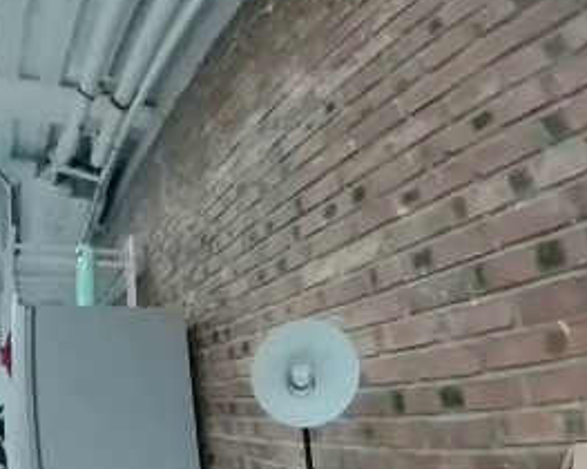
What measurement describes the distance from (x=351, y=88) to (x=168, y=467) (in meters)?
1.133

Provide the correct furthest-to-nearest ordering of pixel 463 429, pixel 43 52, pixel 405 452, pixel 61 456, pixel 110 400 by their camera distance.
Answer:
pixel 43 52 → pixel 110 400 → pixel 61 456 → pixel 405 452 → pixel 463 429

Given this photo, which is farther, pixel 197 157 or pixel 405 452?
pixel 197 157

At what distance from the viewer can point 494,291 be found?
1.631 ft

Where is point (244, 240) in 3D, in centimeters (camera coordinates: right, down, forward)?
(-14.3, 1.4, 99.3)

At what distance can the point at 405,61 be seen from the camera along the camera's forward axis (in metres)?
0.684

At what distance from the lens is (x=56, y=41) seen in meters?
1.349

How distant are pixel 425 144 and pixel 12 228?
1.556m

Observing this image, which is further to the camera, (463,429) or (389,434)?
(389,434)

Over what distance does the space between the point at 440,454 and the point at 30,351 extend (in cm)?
97.6

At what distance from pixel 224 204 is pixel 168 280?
0.483 m

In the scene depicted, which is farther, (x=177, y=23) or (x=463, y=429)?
(x=177, y=23)

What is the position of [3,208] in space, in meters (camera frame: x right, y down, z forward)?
(-1.963, -0.276, 1.854)

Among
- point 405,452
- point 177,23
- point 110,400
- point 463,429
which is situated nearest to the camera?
point 463,429

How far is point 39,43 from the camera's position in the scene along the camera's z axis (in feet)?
4.330

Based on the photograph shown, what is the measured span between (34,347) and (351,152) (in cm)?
92.8

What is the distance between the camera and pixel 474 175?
1.819 feet

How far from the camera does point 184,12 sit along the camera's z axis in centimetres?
112.4

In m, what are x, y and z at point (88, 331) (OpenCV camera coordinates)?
(-0.581, 0.259, 0.817)

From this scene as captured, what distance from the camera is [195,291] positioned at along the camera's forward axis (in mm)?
1167

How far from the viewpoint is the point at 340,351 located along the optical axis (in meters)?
0.429

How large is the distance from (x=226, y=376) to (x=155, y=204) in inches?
38.48

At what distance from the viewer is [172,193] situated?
142.6 cm
